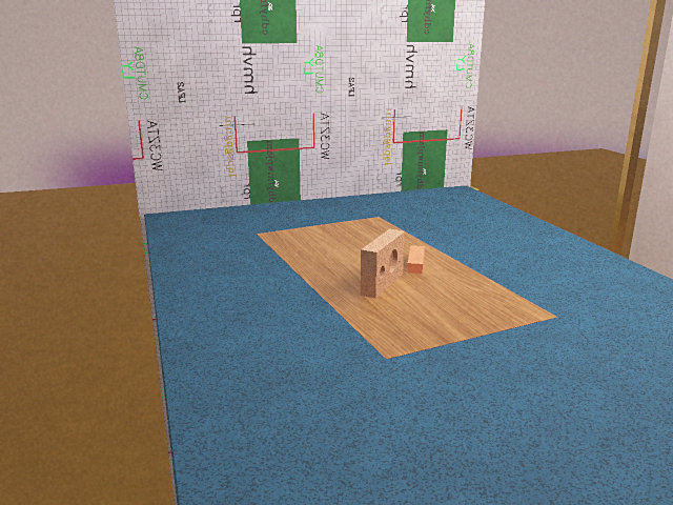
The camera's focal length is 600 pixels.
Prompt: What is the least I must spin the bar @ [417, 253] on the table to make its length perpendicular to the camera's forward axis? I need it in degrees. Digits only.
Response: 80

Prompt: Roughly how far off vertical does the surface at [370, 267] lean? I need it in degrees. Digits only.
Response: 0

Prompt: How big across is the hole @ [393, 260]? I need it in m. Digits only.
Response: 0.04

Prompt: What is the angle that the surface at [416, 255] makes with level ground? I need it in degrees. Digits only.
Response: 1

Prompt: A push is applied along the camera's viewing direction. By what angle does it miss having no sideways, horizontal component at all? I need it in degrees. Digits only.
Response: 70

